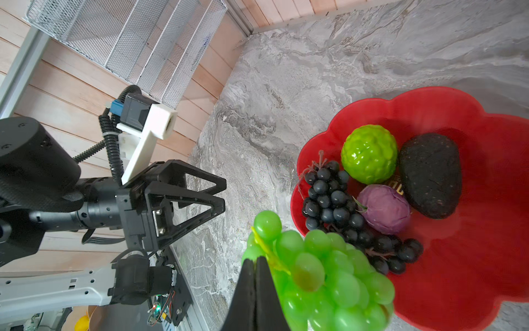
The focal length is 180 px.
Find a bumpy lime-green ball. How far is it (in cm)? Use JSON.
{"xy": [370, 152], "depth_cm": 22.6}
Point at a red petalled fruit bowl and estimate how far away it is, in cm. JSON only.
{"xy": [469, 272], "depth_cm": 17.9}
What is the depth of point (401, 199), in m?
0.212
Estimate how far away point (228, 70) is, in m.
0.732
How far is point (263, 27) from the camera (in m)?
0.662
